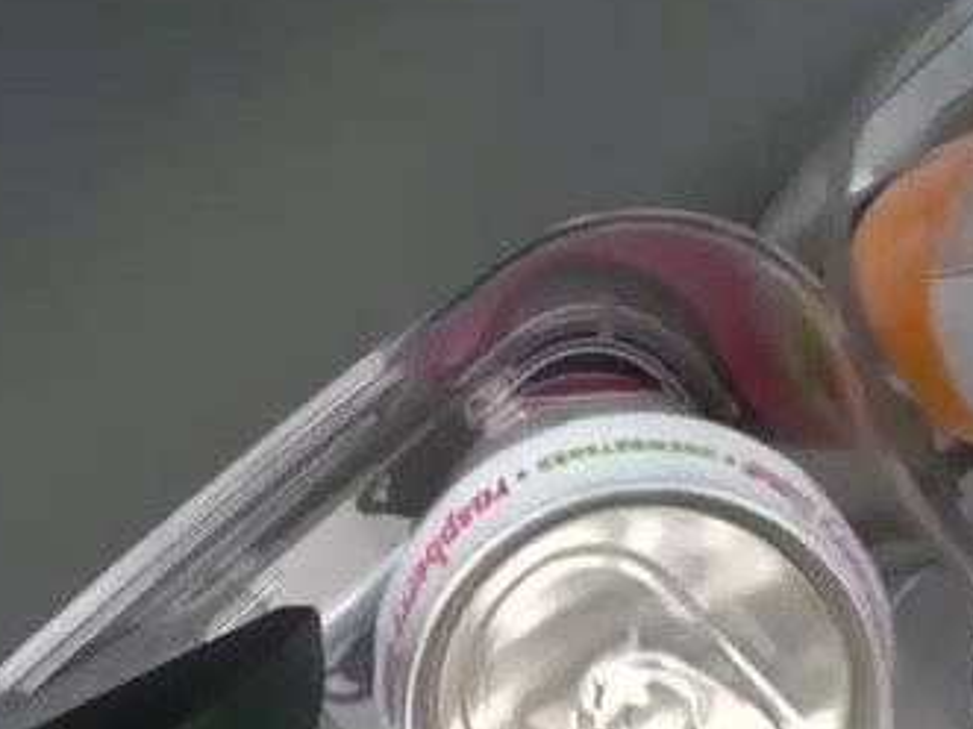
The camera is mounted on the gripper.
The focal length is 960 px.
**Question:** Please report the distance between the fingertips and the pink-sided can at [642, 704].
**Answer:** 11 mm.

